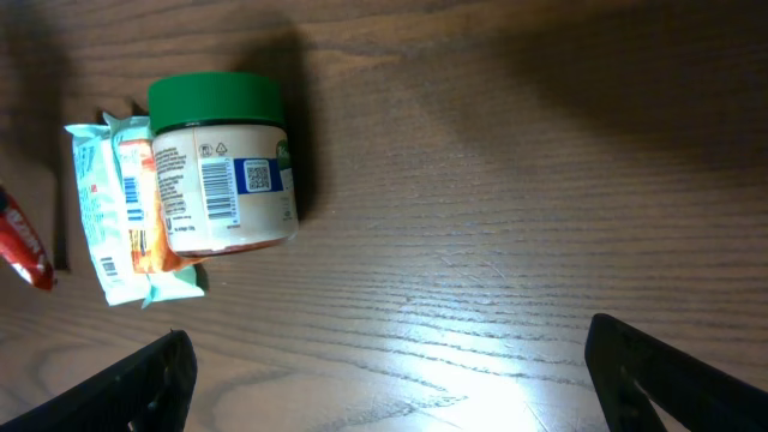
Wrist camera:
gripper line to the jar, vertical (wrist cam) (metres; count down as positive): -0.026
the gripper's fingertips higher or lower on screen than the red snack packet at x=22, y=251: lower
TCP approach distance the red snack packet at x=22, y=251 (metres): 0.174
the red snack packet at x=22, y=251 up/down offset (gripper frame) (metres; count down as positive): +0.072
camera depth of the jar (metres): 0.180
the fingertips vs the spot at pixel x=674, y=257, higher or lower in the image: lower
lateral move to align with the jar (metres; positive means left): +0.075
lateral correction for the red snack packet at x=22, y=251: left
